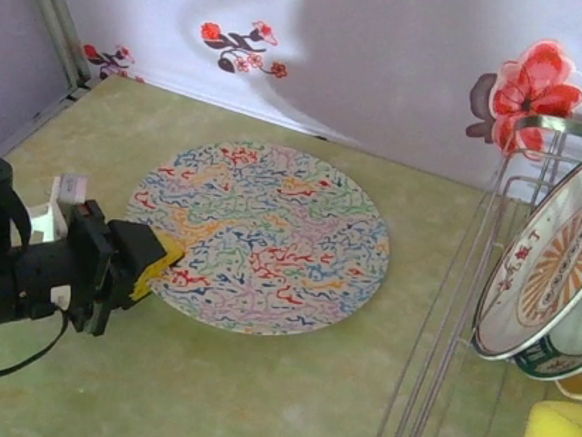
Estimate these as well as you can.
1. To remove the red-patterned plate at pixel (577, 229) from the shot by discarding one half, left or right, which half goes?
right
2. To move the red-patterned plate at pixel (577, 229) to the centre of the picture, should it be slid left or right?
left
